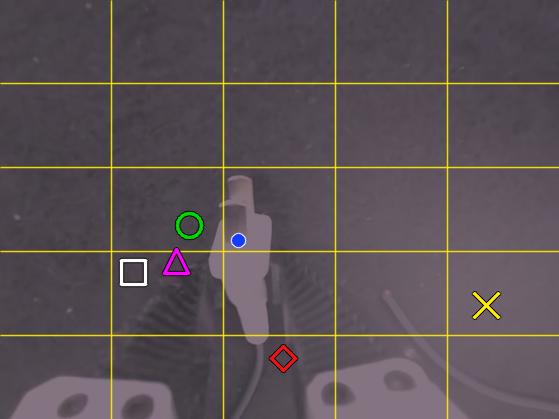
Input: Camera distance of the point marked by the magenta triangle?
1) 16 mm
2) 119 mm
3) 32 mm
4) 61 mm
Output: 2
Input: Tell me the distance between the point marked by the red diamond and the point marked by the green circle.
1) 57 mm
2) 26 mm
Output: 1
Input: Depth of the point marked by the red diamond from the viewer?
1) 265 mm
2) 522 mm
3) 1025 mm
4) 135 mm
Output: 4
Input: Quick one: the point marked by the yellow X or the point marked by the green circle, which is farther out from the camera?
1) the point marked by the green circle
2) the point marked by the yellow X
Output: 2
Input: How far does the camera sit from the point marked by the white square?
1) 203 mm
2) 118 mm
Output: 2
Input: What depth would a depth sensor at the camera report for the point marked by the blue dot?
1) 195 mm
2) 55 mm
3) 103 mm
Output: 3
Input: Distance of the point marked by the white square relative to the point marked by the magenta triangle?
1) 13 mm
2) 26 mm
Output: 1
